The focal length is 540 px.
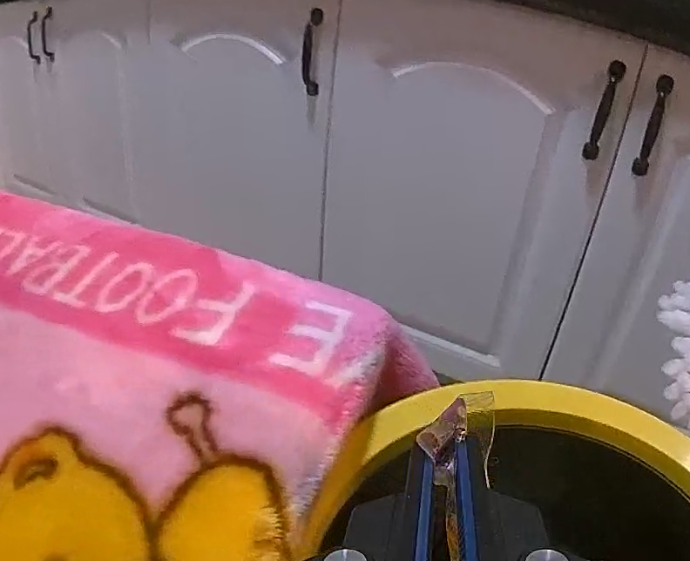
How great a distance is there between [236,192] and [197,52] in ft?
0.833

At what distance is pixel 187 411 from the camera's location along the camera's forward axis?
0.715ft

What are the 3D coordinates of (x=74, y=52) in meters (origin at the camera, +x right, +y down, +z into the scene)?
(-0.589, -0.486, 0.965)

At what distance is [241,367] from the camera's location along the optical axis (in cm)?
24.1

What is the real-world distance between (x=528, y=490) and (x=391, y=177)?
52.0 cm

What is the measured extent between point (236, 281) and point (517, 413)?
17.7cm

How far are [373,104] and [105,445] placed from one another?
0.602 m

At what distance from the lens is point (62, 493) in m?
0.178

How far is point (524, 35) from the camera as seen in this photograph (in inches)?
21.88

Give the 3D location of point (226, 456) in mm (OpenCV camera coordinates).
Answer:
(-48, 67, 200)

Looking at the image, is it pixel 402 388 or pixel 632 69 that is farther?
pixel 632 69

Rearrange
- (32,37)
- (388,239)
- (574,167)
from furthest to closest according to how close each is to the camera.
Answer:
(32,37)
(388,239)
(574,167)

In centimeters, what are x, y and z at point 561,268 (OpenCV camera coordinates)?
(28.7, -1.9, 67.7)

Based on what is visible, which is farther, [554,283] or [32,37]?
[32,37]

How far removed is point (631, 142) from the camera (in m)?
0.548

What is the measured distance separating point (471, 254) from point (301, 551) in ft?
1.958

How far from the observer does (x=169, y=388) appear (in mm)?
228

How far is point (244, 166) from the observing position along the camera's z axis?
34.49 inches

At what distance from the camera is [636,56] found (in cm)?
49.9

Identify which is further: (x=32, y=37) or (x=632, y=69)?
(x=32, y=37)

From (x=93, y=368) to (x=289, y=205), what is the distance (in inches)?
25.66

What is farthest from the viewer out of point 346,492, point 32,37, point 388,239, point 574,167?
point 32,37

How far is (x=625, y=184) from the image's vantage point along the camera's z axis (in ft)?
1.891
